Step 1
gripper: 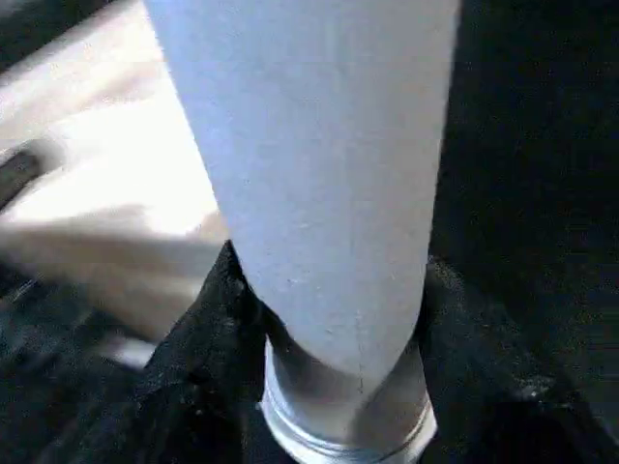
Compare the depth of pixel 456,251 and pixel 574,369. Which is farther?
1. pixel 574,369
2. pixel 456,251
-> 2.
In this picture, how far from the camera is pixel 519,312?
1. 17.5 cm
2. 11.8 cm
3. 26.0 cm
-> 1.
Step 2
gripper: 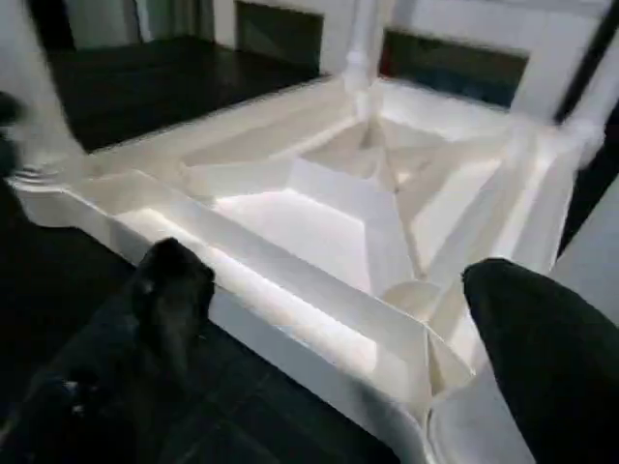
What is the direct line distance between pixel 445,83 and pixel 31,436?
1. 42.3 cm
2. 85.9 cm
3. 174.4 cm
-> 2.
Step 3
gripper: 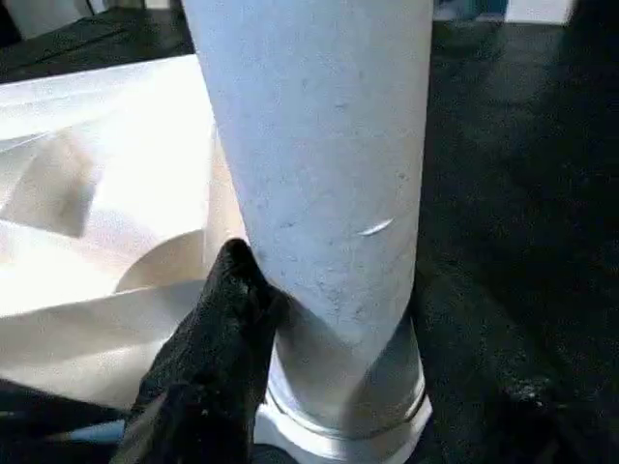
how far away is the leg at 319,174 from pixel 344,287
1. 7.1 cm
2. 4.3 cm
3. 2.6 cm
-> 3.
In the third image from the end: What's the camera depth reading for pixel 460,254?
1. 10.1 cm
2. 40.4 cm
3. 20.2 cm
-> 3.
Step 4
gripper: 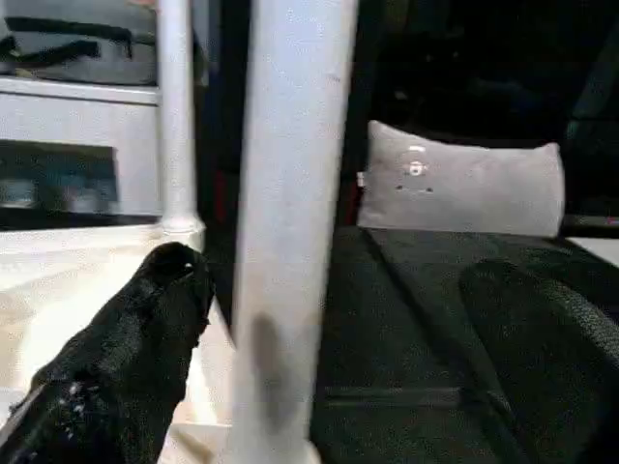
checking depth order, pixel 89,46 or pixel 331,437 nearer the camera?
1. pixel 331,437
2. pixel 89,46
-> 1.
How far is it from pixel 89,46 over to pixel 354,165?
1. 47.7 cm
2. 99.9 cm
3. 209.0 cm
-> 1.
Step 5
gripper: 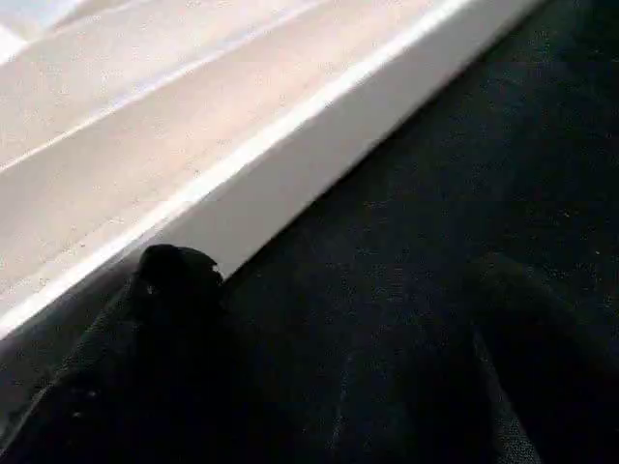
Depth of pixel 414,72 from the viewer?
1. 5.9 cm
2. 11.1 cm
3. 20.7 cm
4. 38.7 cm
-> 3.
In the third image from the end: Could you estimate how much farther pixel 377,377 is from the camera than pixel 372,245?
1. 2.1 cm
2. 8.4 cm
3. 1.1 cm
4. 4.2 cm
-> 1.
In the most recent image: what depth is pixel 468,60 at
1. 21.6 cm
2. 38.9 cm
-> 1.
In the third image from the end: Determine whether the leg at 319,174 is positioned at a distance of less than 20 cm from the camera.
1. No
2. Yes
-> 2.
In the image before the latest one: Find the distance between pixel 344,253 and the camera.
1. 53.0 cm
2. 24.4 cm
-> 1.
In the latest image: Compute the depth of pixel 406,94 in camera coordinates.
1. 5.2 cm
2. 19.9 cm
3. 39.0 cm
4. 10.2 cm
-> 2.
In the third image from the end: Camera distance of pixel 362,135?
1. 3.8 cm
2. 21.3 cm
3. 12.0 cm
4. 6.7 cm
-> 4.
